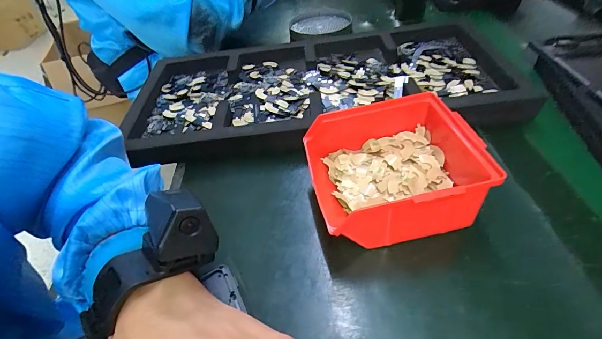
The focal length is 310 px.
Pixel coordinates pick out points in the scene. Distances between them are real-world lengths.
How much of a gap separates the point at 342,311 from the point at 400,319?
0.137 ft

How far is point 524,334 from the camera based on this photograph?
0.708ft

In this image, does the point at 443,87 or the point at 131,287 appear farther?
the point at 443,87

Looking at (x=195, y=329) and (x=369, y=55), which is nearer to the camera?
(x=195, y=329)

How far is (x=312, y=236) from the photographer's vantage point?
28.7 centimetres

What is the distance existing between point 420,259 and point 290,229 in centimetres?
11.6

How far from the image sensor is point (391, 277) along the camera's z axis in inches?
9.96

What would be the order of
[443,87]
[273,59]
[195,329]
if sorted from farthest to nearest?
[273,59]
[443,87]
[195,329]

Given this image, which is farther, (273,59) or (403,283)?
(273,59)

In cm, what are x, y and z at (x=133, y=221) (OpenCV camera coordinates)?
(-11.9, 3.7, 22.3)

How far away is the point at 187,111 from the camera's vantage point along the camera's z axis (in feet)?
1.35

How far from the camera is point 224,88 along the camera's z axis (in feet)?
1.49

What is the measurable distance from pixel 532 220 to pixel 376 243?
0.442ft

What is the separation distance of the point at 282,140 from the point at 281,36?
342 mm

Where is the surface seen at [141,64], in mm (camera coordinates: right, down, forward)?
(-341, -224, 673)

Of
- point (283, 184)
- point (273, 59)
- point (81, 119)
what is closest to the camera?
point (81, 119)

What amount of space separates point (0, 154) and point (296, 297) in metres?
0.23

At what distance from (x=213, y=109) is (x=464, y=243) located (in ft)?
1.07

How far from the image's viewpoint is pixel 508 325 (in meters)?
0.22

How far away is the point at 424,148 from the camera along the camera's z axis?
312 millimetres

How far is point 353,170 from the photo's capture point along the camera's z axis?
0.31m

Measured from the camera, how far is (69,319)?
316 mm

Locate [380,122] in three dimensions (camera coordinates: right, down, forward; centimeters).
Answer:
(7.9, -4.7, 31.1)
